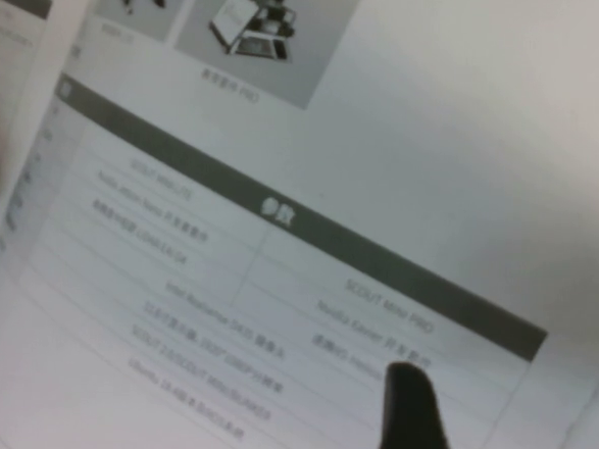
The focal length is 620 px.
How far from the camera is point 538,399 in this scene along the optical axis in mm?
142

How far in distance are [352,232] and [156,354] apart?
0.067m

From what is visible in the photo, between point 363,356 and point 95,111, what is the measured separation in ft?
0.375

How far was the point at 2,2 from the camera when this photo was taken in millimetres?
235

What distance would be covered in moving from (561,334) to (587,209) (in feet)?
0.094

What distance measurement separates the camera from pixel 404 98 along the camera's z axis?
0.156 meters

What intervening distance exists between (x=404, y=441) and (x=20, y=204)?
170 millimetres

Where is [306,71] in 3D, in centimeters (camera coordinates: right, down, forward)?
(0.2, -4.1, 16.6)

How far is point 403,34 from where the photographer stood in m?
0.158

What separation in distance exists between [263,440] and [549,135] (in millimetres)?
103

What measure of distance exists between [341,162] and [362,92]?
1.9cm

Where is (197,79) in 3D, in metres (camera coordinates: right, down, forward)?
(-0.029, -0.042, 0.180)

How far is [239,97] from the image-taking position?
0.568ft

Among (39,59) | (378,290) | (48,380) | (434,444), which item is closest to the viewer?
(434,444)

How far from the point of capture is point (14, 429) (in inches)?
7.70

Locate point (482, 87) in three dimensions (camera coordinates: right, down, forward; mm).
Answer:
(44, -33, 150)

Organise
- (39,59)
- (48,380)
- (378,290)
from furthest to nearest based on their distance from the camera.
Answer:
1. (39,59)
2. (48,380)
3. (378,290)

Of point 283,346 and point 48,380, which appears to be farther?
point 48,380

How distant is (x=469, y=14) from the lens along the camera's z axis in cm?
15.3

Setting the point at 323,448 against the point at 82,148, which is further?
the point at 82,148

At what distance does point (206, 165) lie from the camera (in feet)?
0.572

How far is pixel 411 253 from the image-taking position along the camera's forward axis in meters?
0.152

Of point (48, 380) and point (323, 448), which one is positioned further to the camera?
point (48, 380)
